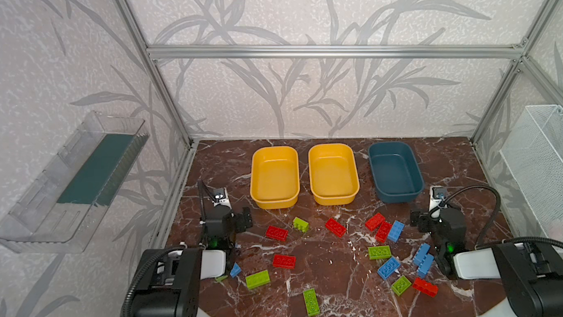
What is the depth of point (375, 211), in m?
1.017
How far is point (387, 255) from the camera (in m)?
0.910
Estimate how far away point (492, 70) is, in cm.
103.6
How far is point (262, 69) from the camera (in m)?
1.033
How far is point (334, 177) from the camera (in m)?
1.096
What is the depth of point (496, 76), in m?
1.055
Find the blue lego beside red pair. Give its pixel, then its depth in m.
(398, 227), 0.964 m
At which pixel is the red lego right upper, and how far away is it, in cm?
(373, 222), 97.8 cm
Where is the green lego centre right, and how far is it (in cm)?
(375, 253), 90.9 cm
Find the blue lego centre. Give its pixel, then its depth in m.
(389, 267), 0.883 m
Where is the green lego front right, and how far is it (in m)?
(402, 284), 0.851 m
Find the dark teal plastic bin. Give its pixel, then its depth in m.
(396, 173), 1.146 m
